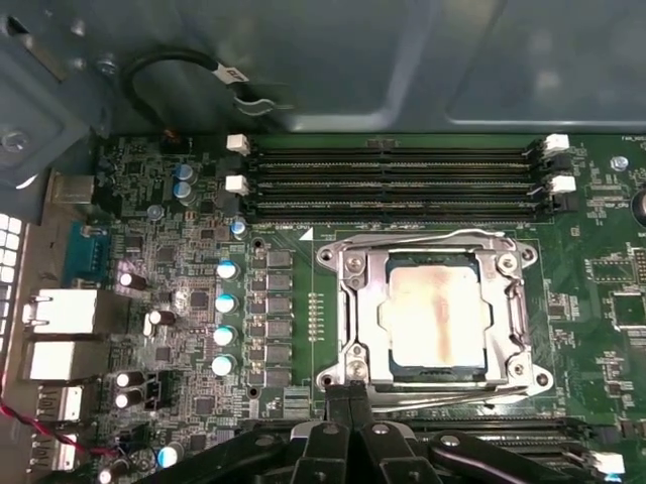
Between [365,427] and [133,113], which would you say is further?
[133,113]

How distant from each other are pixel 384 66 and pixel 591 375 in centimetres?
16.1

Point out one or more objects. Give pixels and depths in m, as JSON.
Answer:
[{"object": "closed cpu cover", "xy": [436, 308], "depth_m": 0.173}]

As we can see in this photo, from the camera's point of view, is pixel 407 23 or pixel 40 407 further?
pixel 40 407

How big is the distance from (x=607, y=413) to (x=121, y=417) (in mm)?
209

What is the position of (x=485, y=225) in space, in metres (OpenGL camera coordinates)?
(0.078, 0.010, -0.189)

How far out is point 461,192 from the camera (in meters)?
0.191

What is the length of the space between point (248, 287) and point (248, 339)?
0.075 ft

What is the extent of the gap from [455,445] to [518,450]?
0.084 m

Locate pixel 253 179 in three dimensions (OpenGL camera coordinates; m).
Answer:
(-0.031, 0.030, -0.183)

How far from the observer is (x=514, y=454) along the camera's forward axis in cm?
10.0

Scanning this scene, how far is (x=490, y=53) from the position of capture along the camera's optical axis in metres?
0.148

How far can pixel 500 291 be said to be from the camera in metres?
0.177

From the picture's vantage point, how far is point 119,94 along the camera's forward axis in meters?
0.162

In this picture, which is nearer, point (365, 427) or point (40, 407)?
point (365, 427)

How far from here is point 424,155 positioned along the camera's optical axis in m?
0.194

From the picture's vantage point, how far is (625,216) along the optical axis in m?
0.191

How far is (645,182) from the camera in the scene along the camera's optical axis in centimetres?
19.5
